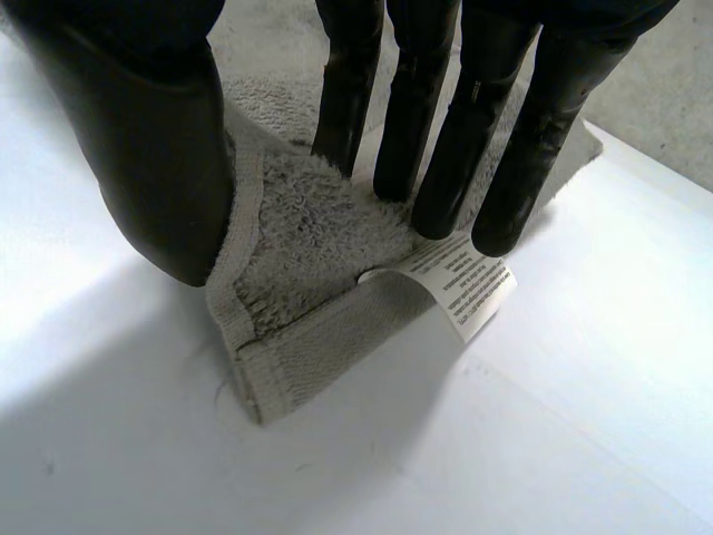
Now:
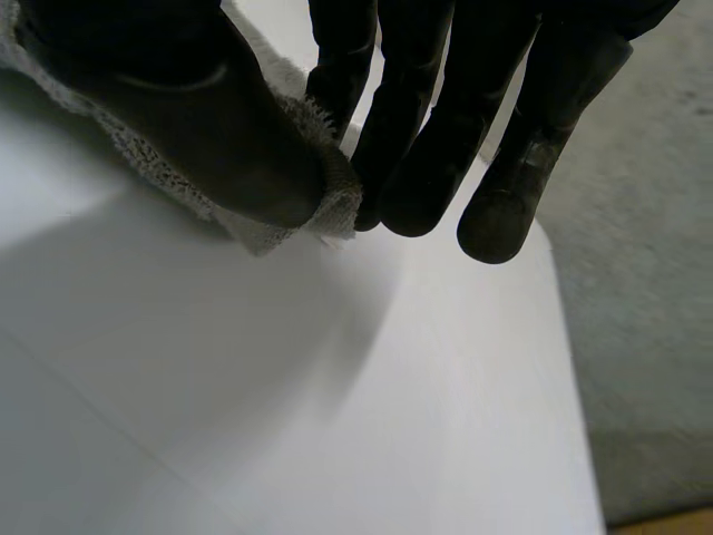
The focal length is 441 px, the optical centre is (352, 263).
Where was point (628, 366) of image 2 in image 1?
out of view
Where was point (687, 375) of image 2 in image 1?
out of view
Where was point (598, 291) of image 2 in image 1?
out of view
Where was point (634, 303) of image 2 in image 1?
out of view
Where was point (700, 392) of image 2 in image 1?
out of view
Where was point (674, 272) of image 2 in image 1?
out of view
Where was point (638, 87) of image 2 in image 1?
out of view
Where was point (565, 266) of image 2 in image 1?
out of view
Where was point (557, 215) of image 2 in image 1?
out of view
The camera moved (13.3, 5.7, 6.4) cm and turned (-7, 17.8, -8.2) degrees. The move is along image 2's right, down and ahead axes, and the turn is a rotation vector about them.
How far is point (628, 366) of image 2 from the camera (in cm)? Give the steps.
In image 1: out of view, so can't triangulate
Estimated depth: about 65.1 cm
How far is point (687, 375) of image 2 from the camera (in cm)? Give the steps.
In image 1: out of view, so can't triangulate
Estimated depth: about 63.0 cm
